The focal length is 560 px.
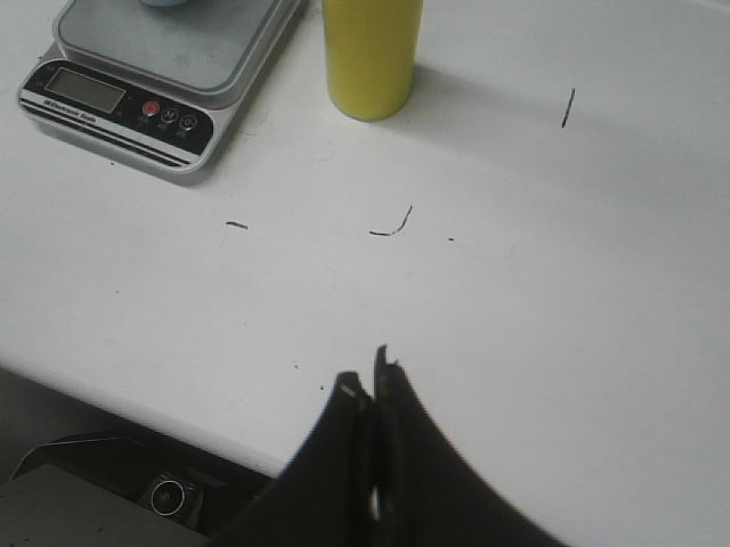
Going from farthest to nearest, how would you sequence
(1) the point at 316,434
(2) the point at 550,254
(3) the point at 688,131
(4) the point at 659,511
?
1. (3) the point at 688,131
2. (2) the point at 550,254
3. (4) the point at 659,511
4. (1) the point at 316,434

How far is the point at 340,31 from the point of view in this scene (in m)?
0.339

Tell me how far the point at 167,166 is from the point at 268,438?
0.627 ft

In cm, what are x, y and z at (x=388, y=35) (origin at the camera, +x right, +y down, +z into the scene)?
(1.6, -13.6, 34.2)

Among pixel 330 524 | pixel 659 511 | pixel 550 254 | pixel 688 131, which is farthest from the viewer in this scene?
pixel 688 131

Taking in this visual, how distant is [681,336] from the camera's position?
0.367 meters

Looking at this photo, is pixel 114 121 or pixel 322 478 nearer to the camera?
pixel 322 478

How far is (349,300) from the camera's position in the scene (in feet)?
1.220

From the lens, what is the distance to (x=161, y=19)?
1.325 ft

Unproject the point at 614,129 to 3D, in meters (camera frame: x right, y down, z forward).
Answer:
(0.190, -0.098, 0.425)

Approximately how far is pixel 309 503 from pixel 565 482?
30.9cm

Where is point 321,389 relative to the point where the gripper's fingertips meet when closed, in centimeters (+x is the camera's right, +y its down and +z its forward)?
(-2.8, 4.9, 23.5)

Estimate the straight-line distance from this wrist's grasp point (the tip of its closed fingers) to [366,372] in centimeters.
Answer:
24.1

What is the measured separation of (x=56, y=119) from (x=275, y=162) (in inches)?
5.99

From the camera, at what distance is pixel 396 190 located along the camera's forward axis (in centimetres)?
40.2

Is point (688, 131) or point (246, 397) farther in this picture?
point (688, 131)

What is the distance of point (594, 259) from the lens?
386 millimetres

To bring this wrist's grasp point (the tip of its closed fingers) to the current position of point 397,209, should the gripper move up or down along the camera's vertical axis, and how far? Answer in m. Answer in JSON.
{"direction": "up", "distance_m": 0.068}

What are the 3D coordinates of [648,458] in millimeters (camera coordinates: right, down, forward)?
(171, 119, 339)

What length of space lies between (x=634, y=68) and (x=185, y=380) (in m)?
0.406

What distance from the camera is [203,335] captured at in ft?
1.182

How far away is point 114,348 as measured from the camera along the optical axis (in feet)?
1.165

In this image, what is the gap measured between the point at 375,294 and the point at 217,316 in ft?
0.343

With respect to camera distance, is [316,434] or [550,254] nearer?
[316,434]

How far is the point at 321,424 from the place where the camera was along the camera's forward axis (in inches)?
3.56

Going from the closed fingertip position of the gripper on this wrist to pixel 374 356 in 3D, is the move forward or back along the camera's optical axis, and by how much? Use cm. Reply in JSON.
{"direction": "forward", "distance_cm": 24.1}

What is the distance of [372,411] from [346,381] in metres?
0.011
